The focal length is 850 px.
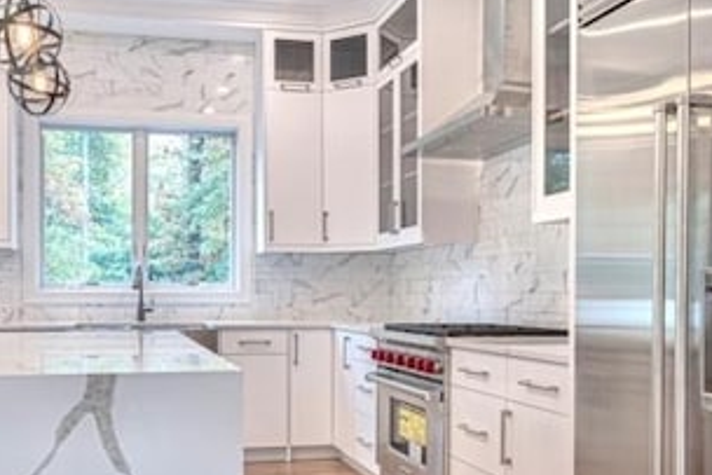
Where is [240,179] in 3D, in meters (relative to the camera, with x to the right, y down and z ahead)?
(-0.83, -0.41, 6.05)

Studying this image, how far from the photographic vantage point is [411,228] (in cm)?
490

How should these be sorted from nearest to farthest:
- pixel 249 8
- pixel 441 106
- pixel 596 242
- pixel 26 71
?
pixel 596 242, pixel 26 71, pixel 441 106, pixel 249 8

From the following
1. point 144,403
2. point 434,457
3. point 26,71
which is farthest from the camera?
point 434,457

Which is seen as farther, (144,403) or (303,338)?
(303,338)

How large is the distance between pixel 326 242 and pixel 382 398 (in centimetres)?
150

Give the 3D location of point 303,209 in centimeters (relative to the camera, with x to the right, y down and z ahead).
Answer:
(-35, -18, 562)

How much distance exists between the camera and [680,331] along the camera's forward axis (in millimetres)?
2063

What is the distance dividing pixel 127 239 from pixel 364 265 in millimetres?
1682

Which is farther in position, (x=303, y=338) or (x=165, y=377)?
(x=303, y=338)

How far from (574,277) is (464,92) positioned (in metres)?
2.30

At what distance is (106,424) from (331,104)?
3970 mm

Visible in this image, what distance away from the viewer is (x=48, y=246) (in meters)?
5.64

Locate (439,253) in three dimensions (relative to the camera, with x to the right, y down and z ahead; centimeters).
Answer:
(51, 11, 532)

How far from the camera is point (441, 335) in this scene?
12.3ft

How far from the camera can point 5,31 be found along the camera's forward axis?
2.92 metres

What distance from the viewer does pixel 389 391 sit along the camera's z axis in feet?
14.2

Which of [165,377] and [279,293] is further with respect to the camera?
[279,293]

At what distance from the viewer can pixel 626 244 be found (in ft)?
7.70

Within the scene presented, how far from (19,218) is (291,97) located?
6.44 ft

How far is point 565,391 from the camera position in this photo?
2.70 m

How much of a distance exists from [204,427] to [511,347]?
4.59 ft

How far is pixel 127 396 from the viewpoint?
1.97 metres
